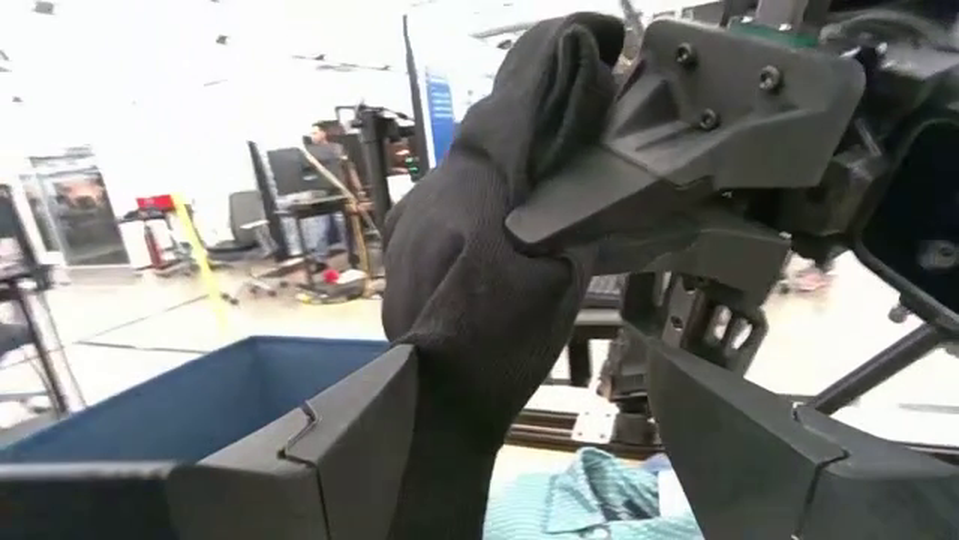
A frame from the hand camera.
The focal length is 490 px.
**how much to move the arm left or right and up or down so it lines up with the black cloth @ (481, 302)
[centimeters]**
1.0 left, 1.0 up

**Where along the depth axis is the black cloth @ (481, 302), counting from the camera? [centimeters]**
11.6

